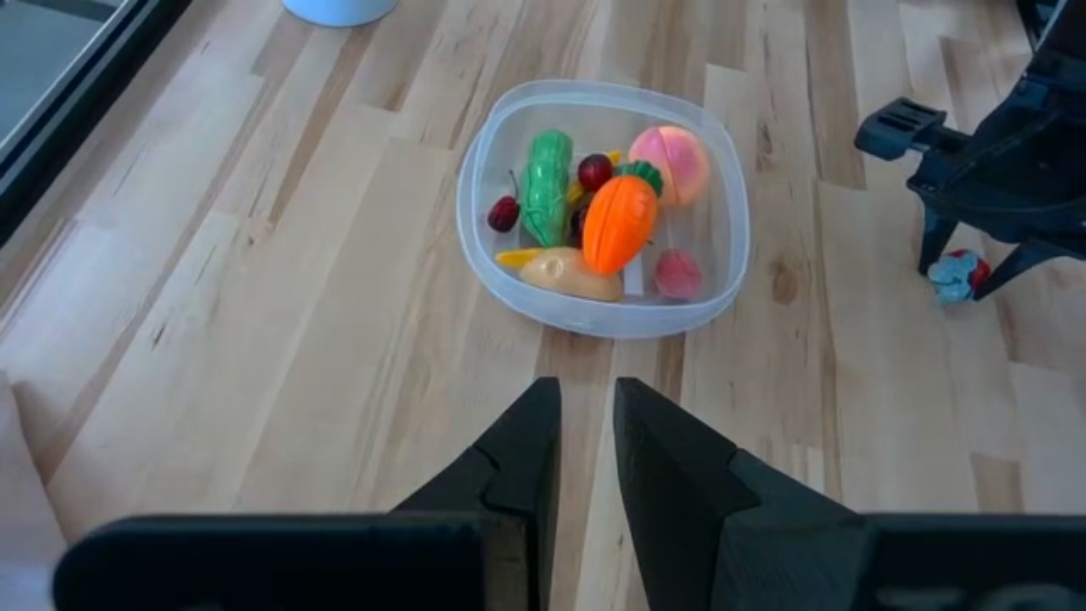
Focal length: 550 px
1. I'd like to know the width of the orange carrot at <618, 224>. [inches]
Approx. 1.5 inches.
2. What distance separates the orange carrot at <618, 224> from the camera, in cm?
Approx. 30.4 centimetres.
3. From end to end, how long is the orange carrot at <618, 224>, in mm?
Approx. 59 millimetres.
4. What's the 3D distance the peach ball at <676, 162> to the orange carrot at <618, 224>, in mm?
Approx. 69 millimetres.
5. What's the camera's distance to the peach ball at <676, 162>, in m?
Approx. 0.338 metres.
